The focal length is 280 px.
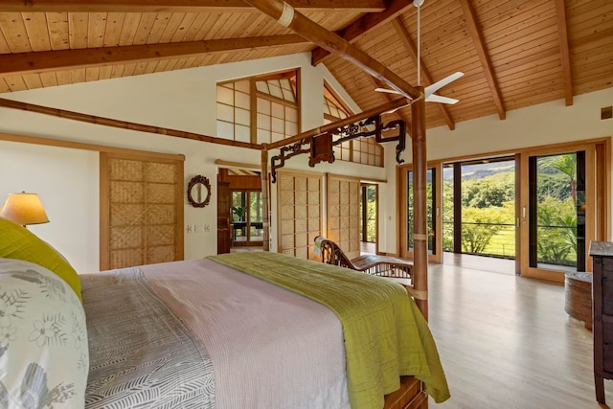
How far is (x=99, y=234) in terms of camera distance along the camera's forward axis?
3355 mm

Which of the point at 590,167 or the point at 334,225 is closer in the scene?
the point at 590,167

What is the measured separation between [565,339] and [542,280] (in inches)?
104

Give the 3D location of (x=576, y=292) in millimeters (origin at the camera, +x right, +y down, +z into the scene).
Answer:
(2747, 898, 2848)

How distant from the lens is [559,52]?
397 cm

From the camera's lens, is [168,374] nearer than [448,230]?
Yes

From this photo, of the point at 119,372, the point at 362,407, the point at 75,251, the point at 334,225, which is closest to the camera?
the point at 119,372

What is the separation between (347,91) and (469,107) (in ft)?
8.37

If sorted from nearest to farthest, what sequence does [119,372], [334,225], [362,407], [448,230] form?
[119,372] → [362,407] → [334,225] → [448,230]

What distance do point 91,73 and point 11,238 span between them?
2980mm

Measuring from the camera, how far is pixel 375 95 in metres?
6.07

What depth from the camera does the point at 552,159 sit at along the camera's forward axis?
15.3 ft

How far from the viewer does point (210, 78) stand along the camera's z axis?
4281 mm

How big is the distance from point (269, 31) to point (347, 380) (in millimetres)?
3932

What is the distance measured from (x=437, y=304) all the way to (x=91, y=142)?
465 cm

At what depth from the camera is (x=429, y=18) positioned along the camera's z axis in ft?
13.8

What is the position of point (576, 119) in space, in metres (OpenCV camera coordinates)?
(4.24, -1.34, 4.40)

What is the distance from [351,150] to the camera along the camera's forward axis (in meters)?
6.55

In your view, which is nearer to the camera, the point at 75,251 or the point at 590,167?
the point at 75,251

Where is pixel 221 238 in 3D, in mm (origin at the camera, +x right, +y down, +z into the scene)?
(-2008, 794, 6621)

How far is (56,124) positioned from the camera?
10.3 ft

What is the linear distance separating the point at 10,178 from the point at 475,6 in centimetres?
600

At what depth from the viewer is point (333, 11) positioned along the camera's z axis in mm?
3494
